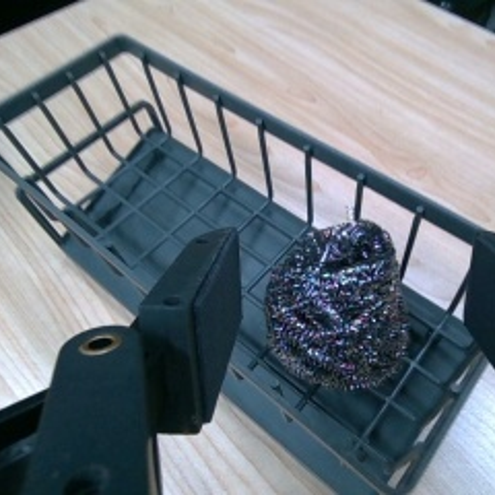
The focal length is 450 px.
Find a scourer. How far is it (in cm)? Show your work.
Location: (337, 306)
Edge pixels: (322, 229), (346, 390)
Apparent span = √((346 − 322)² + (390 − 229)²) = 163 px
True span ≈ 5.8 cm
Distance from the camera = focal length × true span ÷ apparent span = 450 × 5.8 ÷ 163 = 16.0 cm
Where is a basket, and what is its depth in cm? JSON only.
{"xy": [190, 196], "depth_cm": 26.1}
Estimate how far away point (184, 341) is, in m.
0.071
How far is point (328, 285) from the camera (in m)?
0.151
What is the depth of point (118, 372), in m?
0.060
